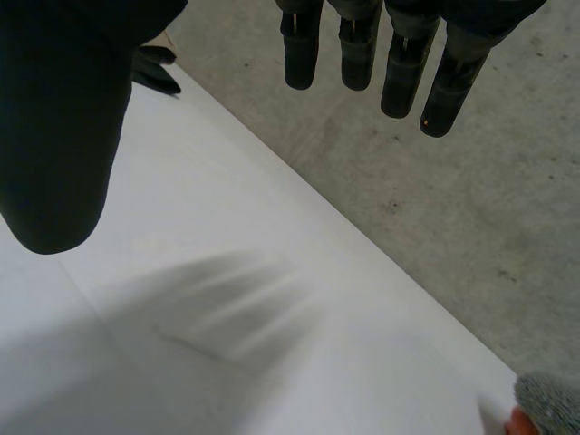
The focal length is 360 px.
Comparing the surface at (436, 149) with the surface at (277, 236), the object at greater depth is the surface at (436, 149).
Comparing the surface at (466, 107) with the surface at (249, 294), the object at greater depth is the surface at (466, 107).
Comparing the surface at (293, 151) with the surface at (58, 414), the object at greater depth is the surface at (293, 151).
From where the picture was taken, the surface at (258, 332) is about 23.3 cm away.
